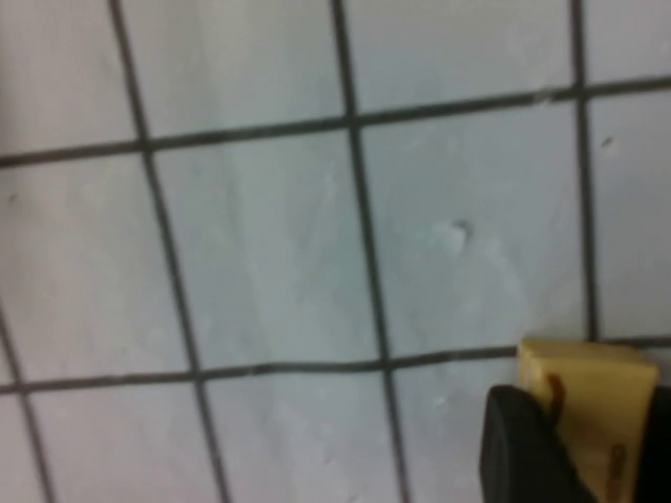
What is the direct line distance between the point at [582, 402] and pixel [170, 453], in inches?
Answer: roughly 3.6 inches
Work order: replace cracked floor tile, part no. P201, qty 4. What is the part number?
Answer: P201
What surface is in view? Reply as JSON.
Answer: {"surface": "white tiles with dark grout lines"}
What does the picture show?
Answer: A blurry close-up of a yellowish block-like object by dark gripper fingers, over pale tiles with dark grout lines.
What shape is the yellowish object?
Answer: It looks roughly like a rectangular block.
